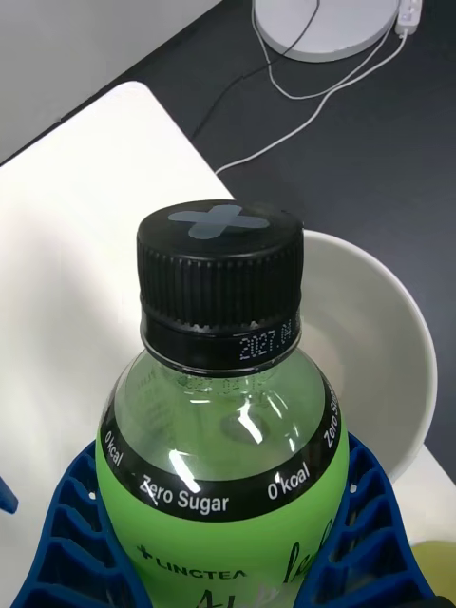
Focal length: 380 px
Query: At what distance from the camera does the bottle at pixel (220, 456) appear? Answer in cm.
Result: 9 cm
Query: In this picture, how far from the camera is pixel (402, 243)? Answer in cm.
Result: 122 cm
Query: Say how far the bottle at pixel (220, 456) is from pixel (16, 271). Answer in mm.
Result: 612 mm
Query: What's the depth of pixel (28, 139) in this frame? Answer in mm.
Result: 1615 mm
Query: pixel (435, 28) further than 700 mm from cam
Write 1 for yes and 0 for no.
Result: 1
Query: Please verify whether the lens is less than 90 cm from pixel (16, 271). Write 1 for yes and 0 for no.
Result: 1
